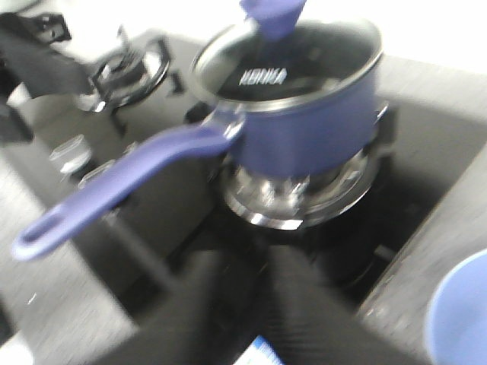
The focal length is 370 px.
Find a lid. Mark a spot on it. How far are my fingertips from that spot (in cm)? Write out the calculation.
Where the fingertips would meet: pixel (248, 275), depth ≈ 11.7 cm
Lid: pixel (251, 71), depth ≈ 31.3 cm
Forward = object depth - fingertip depth = 31.3 - 11.7 = 19.6 cm
Right of the fingertips ≈ 0.3 cm
Down from the fingertips ≈ -11.8 cm
Total distance = √(forward² + right² + down²) = √(19.6² + 0.3² + (-11.8)²) = 22.9 cm
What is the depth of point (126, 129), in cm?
59.1
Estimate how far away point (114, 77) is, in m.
0.655
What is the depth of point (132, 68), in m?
0.668
